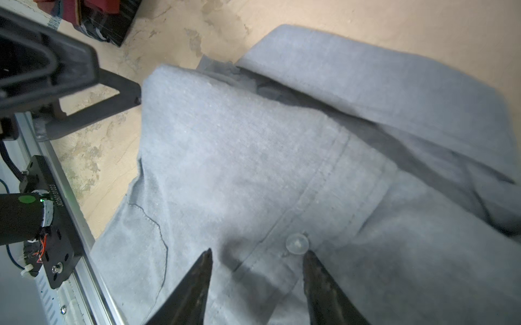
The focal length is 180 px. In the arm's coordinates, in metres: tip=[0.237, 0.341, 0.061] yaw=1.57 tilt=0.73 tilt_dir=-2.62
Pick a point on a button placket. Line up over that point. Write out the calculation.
Button placket: at (324, 180)
Going straight down, the gripper lands at: (262, 259)
Error right in the picture ≈ 0.035 m
Error up in the picture ≈ 0.040 m
Picture right, in the arm's axes = (cos(yaw), sin(yaw)) = (cos(1.57), sin(1.57)) = (0.001, 1.000)
Picture up, in the arm's axes = (-sin(yaw), cos(yaw)) = (-1.000, 0.001)
Move = error right × picture right + error up × picture up = 0.035 × (0.001, 1.000) + 0.040 × (-1.000, 0.001) = (-0.040, 0.035) m
Target = tip + move = (0.237, 0.341) + (-0.040, 0.035) = (0.197, 0.376) m
Length of the move = √((-0.040)² + 0.035²) = 0.053 m
Lined up before the move (within 0.02 m)? 0.053 ≥ 0.02, so no
